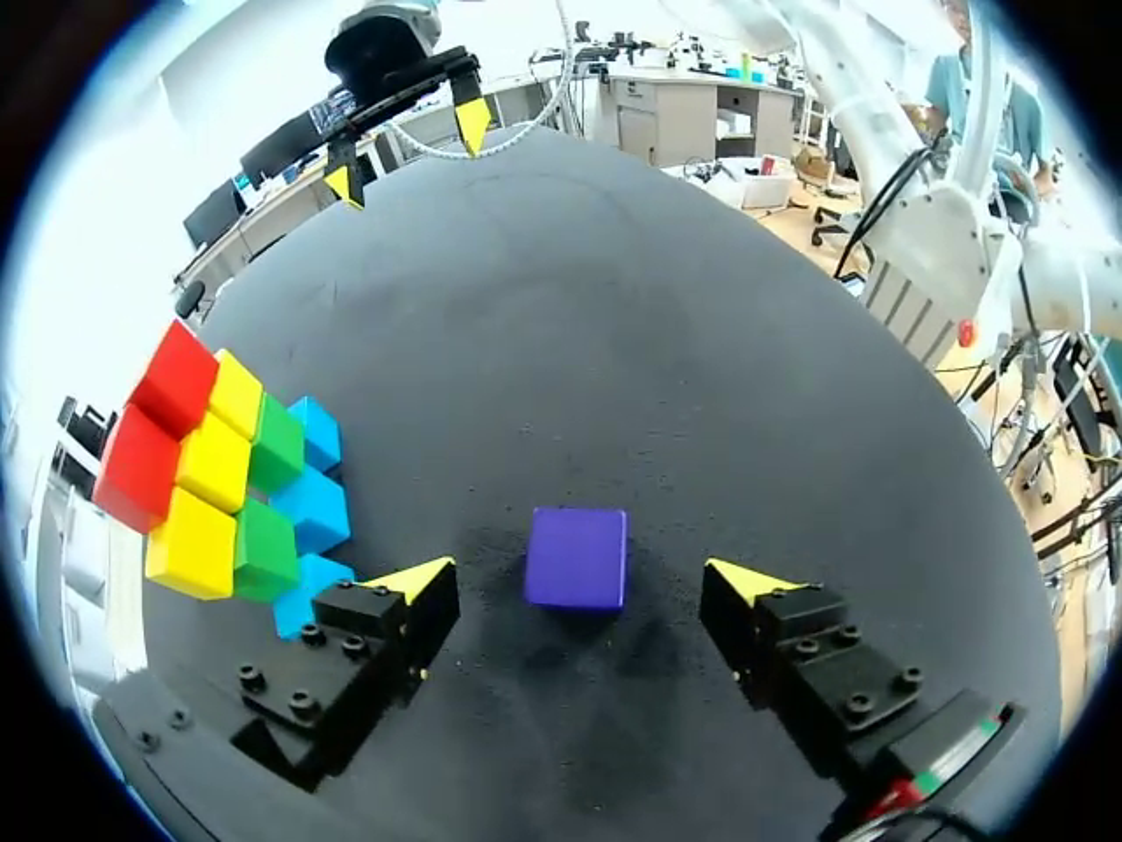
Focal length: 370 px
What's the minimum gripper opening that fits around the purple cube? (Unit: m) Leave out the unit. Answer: 0.030
